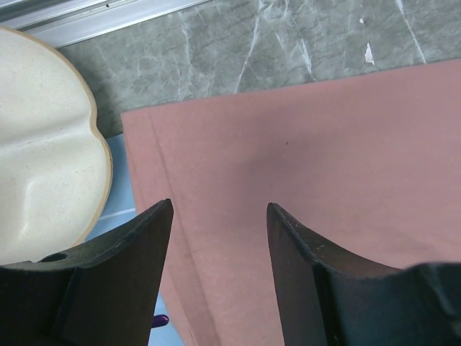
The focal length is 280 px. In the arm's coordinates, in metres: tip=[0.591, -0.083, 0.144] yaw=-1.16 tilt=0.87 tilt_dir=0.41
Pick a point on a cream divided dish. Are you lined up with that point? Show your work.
Cream divided dish: pixel (56, 162)
Going straight down, the gripper lands at: (223, 192)
Offset right in the picture ≈ -0.152 m
Offset up in the picture ≈ 0.026 m
Picture right, in the arm's axes = (cos(yaw), sin(yaw)) = (cos(-1.16), sin(-1.16)) = (0.399, -0.917)
Picture up, in the arm's axes = (-sin(yaw), cos(yaw)) = (0.917, 0.399)
Move = offset right * picture right + offset up * picture up = -0.152 * (0.399, -0.917) + 0.026 * (0.917, 0.399) = (-0.037, 0.150) m
Goal = tip + move = (0.591, -0.083) + (-0.037, 0.150) = (0.554, 0.067) m
Distance to move = sqrt((-0.037)^2 + 0.150^2) = 0.154 m
Lined up (within 0.02 m)? 0.154 >= 0.02, so no
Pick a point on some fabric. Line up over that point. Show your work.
Fabric: pixel (357, 154)
Going straight down, the gripper lands at: (223, 192)
Offset right in the picture ≈ 0.128 m
Offset up in the picture ≈ 0.038 m
Picture right, in the arm's axes = (cos(yaw), sin(yaw)) = (cos(-1.16), sin(-1.16)) = (0.399, -0.917)
Picture up, in the arm's axes = (-sin(yaw), cos(yaw)) = (0.917, 0.399)
Move = offset right * picture right + offset up * picture up = 0.128 * (0.399, -0.917) + 0.038 * (0.917, 0.399) = (0.086, -0.102) m
Goal = tip + move = (0.591, -0.083) + (0.086, -0.102) = (0.677, -0.185) m
Distance to move = sqrt(0.086^2 + (-0.102)^2) = 0.133 m
Lined up to begin with (within 0.02 m)? 0.133 >= 0.02, so no
